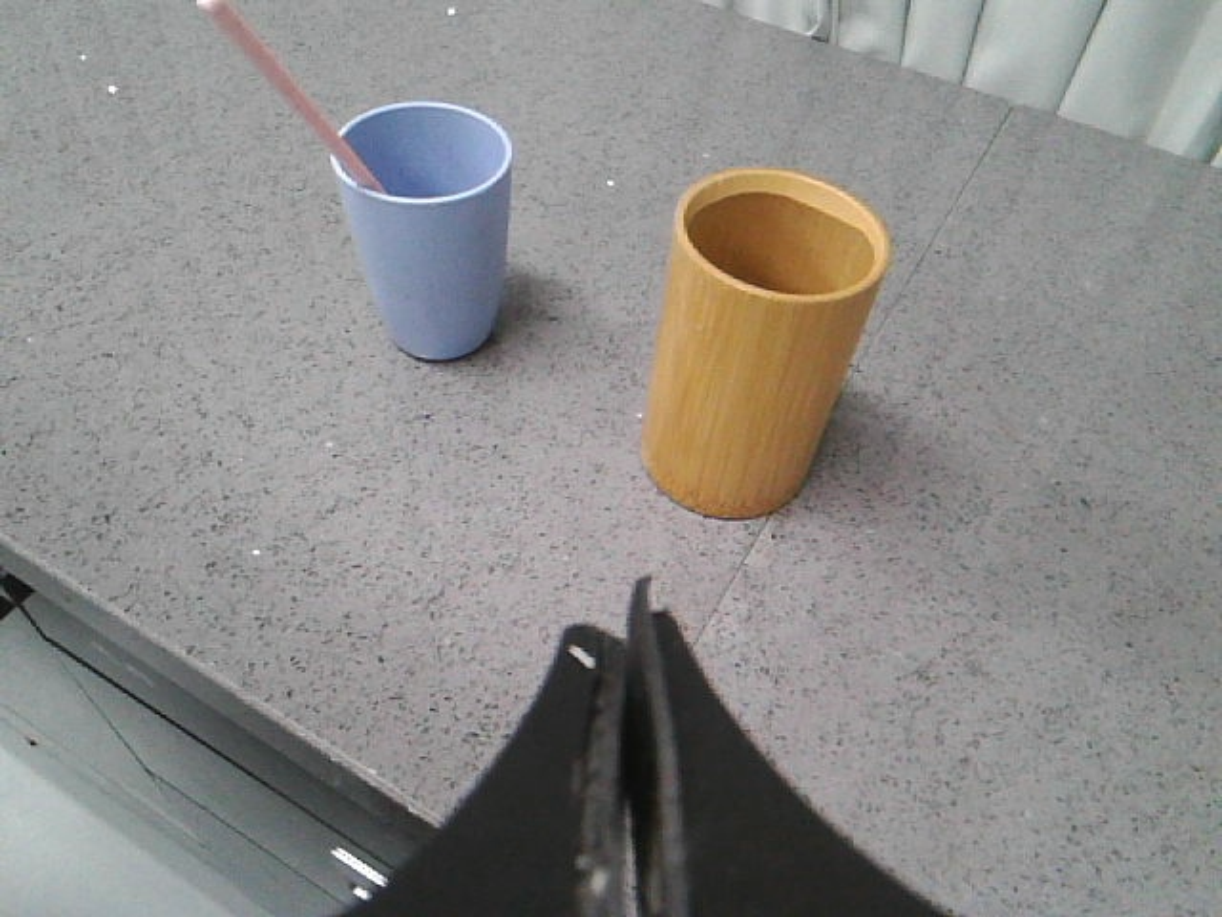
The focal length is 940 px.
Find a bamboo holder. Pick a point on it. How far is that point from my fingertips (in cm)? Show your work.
Where the fingertips would meet: at (629, 694), depth ~ 11.7 cm
Bamboo holder: at (778, 256), depth ~ 40.1 cm
Ahead = object depth - fingertip depth = 40.1 - 11.7 = 28.4 cm
Right of the fingertips ~ 7.1 cm
Down from the fingertips ~ -10.8 cm
Distance = sqrt(ahead**2 + right**2 + down**2) = sqrt(28.4**2 + 7.1**2 + (-10.8)**2) = 31.2 cm
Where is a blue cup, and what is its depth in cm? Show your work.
Location: (430, 237)
Opposite edges: (421, 102), (421, 358)
Size in the image = 358 - 102 = 256 px
Actual size ~ 12.0 cm
Depth = focal length * actual size / size in the image = 940 * 12.0 / 256 = 44.1 cm
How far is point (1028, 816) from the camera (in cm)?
34.6
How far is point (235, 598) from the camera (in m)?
0.380
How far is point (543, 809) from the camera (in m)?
0.075
